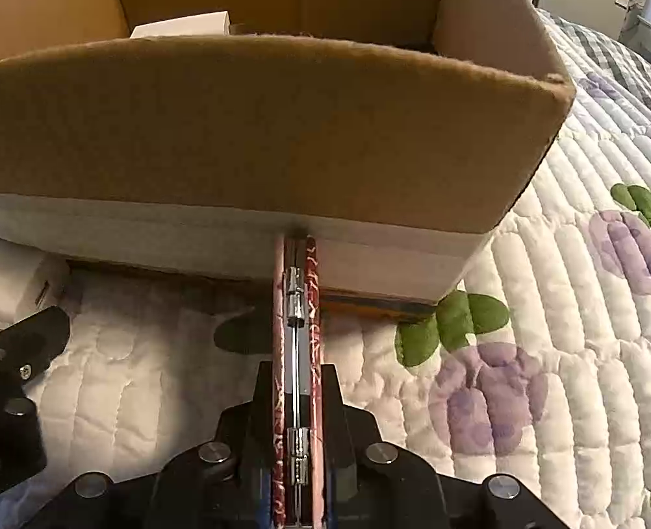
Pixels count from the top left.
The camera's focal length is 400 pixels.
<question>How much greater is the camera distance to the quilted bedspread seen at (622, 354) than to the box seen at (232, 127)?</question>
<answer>5.2 centimeters</answer>
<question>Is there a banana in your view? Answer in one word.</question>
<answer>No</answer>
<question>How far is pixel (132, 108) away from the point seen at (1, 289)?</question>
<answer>11.4 centimeters</answer>
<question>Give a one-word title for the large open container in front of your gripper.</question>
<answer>Box</answer>
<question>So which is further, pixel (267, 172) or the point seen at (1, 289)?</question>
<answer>the point seen at (1, 289)</answer>
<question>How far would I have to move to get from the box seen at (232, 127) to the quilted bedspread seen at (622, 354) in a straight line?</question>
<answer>15.3 centimeters</answer>
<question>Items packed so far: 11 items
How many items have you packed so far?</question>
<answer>11 items</answer>
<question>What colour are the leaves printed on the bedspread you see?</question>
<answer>Green</answer>
